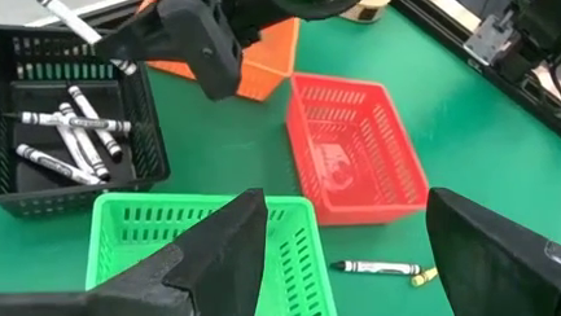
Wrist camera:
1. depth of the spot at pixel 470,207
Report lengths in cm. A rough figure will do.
Its depth is about 9 centimeters.
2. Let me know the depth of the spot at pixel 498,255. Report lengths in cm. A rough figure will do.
Depth: 7 centimeters.
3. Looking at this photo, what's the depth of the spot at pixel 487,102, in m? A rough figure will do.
Its depth is about 0.64 meters.
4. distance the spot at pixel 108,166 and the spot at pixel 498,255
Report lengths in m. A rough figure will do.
About 0.33 meters.
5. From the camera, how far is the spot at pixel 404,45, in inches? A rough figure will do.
About 25 inches.
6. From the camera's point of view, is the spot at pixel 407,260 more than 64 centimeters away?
no
